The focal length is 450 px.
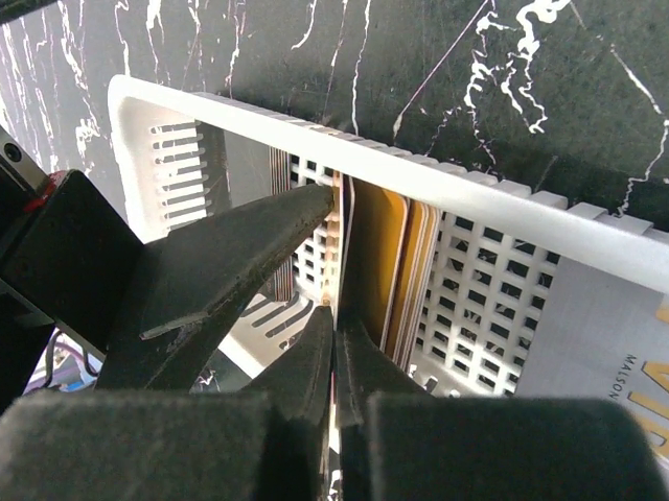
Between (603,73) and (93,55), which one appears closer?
(603,73)

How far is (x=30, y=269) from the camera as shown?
128 mm

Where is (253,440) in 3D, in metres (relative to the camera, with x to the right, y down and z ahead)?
(-0.006, 0.014, 0.032)

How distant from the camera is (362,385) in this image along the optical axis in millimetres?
82

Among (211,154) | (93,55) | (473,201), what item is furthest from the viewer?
(93,55)

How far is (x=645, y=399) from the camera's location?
0.103 metres

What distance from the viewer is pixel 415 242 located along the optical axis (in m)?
0.131

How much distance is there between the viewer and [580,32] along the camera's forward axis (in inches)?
4.01

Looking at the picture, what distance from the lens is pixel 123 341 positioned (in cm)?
14.4

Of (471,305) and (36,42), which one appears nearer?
(471,305)

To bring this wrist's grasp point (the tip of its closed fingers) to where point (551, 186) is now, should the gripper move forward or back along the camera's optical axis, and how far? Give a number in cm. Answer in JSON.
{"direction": "back", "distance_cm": 3.2}

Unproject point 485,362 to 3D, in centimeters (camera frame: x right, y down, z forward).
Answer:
(5.0, 3.7, 14.9)

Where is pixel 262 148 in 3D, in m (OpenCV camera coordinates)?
(-0.031, -0.044, 0.196)

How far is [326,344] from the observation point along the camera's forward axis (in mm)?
106

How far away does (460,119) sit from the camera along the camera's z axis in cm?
13.0

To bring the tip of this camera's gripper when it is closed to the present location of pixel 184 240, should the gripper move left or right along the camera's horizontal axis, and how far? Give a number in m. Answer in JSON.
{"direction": "left", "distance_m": 0.056}

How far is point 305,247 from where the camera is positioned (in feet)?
0.647

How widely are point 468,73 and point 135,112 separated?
0.483 feet

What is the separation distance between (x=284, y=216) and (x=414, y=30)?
7.0 cm

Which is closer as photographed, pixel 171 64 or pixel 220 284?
pixel 220 284

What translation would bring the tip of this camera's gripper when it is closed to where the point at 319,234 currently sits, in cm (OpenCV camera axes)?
(-0.6, -2.7, 3.7)

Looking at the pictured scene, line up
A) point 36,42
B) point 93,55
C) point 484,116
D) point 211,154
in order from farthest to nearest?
point 36,42
point 93,55
point 211,154
point 484,116

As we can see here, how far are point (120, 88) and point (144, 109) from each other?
0.015m

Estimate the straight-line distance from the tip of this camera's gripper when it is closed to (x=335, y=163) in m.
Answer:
0.056

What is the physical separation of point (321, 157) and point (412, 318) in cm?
6.4

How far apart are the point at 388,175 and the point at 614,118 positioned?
0.054 metres
